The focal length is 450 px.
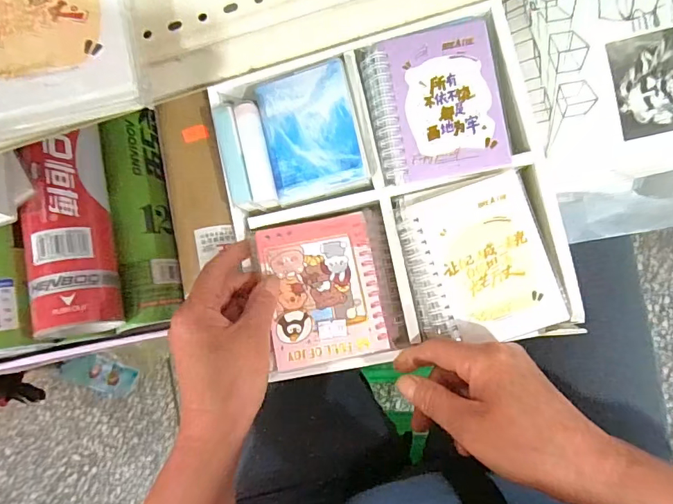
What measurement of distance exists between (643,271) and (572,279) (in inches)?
29.91

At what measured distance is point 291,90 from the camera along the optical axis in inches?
14.67

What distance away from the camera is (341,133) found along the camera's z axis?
364 millimetres

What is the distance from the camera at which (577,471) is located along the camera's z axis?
0.787 ft

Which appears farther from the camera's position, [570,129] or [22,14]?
[570,129]

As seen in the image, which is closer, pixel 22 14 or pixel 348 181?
pixel 22 14

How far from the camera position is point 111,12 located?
8.46 inches

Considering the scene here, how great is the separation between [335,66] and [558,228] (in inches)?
8.44

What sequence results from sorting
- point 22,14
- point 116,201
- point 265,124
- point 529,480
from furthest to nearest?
point 116,201
point 265,124
point 529,480
point 22,14

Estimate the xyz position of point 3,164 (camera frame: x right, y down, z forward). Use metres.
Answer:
(-0.251, -0.066, 0.342)

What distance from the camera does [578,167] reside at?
38.9cm

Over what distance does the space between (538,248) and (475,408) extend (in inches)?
5.06

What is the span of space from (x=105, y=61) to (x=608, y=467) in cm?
32.5

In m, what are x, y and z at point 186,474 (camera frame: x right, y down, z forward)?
(-0.091, 0.136, 0.276)

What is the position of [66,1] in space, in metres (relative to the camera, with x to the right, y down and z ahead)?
(-0.128, -0.119, 0.216)

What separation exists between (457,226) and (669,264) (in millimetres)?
840

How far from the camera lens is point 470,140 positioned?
1.124 feet

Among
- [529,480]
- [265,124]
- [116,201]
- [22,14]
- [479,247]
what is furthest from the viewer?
[116,201]

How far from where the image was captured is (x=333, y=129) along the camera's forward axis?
0.365 metres

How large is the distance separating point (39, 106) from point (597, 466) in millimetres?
333

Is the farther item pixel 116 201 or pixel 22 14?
pixel 116 201

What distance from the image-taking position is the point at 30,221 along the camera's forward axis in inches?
14.25

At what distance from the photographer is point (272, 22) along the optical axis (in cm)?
23.0
